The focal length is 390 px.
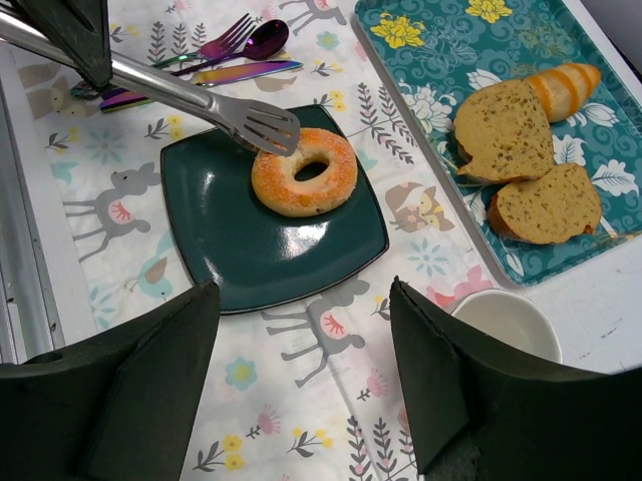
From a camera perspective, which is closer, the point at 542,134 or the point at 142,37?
the point at 542,134

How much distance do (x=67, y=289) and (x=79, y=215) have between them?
2.70 inches

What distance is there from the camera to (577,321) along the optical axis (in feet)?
1.247

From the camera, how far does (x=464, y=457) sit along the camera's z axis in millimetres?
78

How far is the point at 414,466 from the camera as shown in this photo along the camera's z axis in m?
0.325

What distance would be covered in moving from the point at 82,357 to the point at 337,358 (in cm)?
28.8

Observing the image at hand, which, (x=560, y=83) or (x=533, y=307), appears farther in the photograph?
(x=560, y=83)

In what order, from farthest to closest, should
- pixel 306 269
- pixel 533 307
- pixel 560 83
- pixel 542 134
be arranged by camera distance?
pixel 560 83
pixel 542 134
pixel 306 269
pixel 533 307

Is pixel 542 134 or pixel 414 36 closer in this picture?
pixel 542 134

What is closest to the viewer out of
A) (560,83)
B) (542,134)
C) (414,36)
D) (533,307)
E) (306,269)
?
(533,307)

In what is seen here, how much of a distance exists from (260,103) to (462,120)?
0.208m

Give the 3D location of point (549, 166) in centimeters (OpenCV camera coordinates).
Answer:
(21.3, -7.5, 36.4)

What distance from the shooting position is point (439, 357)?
9.2 centimetres

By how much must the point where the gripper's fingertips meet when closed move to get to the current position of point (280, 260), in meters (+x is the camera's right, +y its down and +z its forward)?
(-0.030, -0.005, 0.199)

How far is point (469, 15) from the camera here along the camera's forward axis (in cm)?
48.1

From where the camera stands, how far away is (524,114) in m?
0.384

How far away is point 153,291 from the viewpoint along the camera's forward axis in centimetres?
34.6

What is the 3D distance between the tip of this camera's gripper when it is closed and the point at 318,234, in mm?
211

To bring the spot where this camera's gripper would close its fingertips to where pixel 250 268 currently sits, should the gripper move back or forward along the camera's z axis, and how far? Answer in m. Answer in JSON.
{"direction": "forward", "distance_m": 0.194}

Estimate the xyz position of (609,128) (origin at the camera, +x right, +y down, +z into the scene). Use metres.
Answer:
(0.334, -0.137, 0.451)

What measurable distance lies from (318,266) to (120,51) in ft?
1.048

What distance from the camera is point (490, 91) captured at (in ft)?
1.320

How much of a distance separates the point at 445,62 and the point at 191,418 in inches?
18.43

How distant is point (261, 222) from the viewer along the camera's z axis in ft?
1.175

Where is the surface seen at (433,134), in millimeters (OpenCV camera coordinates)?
(122, -121, 423)

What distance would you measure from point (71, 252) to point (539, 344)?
38.8cm

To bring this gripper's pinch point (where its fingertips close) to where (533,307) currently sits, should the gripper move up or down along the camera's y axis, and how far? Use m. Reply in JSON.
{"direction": "down", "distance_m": 0.024}
